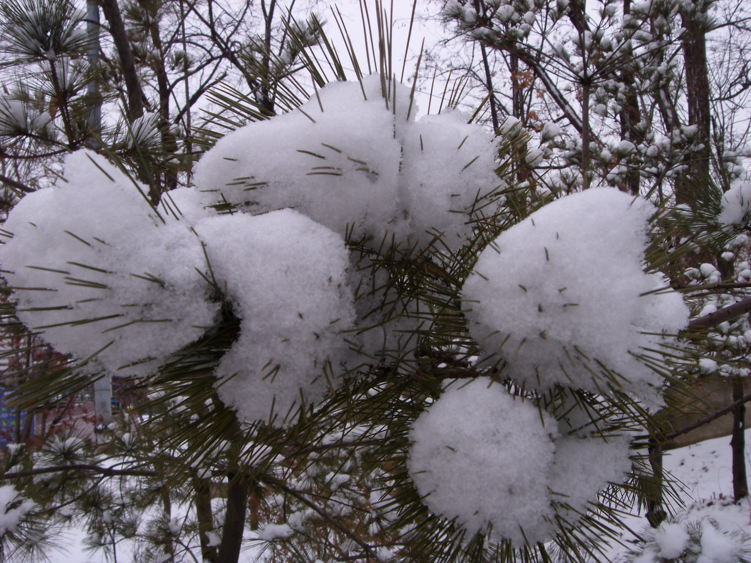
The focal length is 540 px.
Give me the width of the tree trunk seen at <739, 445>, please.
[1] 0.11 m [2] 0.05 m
1
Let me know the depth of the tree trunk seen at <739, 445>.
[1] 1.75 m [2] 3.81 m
2
